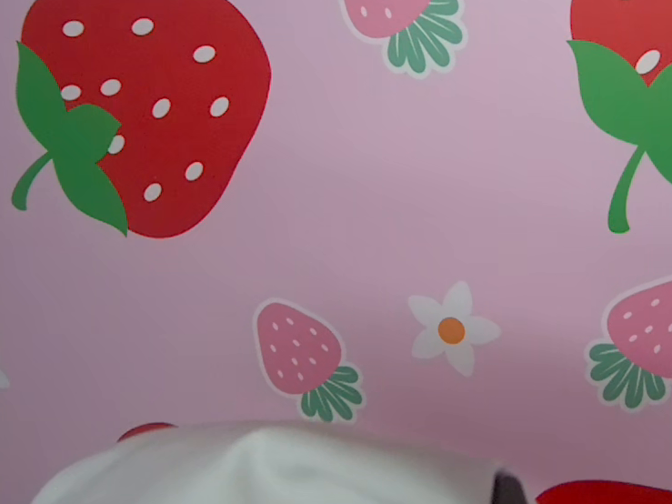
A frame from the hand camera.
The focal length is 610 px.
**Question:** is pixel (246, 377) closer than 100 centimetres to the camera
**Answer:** yes

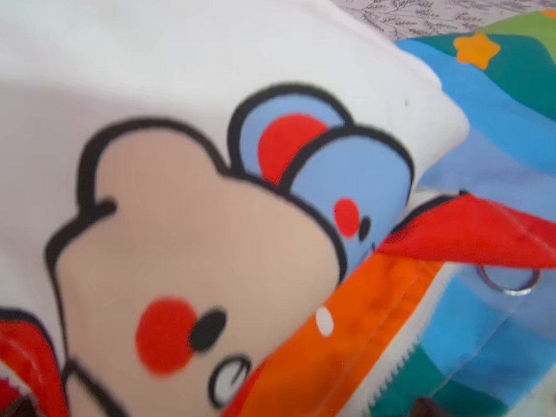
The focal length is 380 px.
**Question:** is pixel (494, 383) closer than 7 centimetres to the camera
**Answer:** no

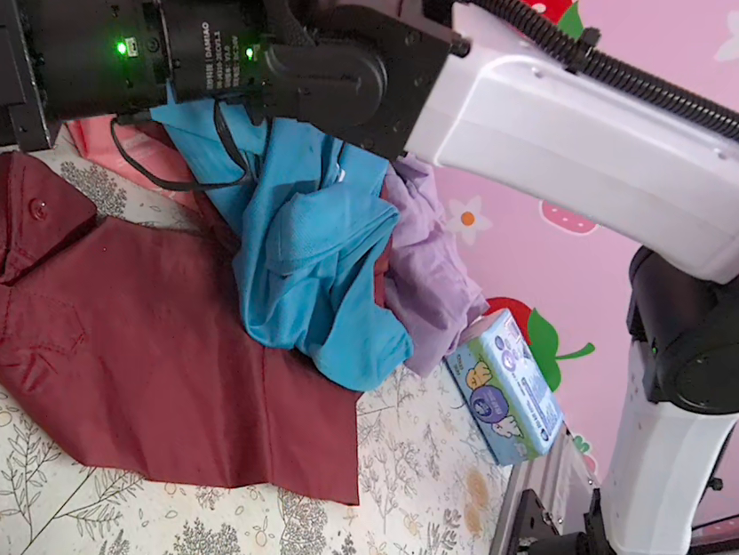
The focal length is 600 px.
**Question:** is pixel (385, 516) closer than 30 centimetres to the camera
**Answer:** no

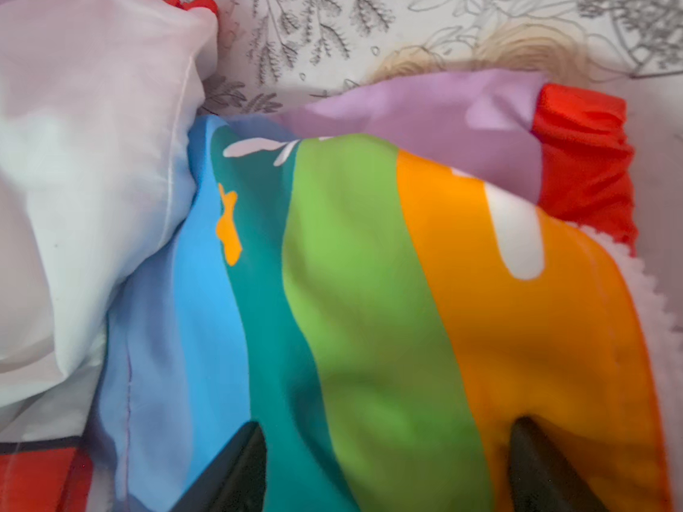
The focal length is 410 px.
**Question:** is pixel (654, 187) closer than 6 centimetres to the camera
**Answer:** no

